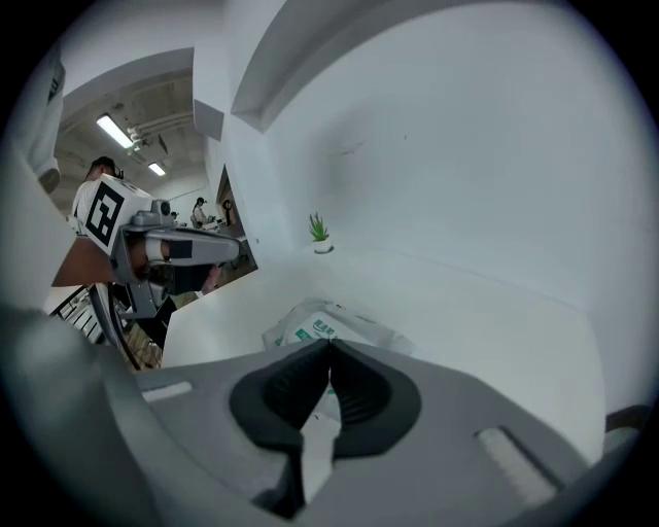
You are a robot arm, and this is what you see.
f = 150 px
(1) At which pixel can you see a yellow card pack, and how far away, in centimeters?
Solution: not in this picture
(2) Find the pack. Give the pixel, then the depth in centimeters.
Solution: (321, 322), 19.6 centimetres
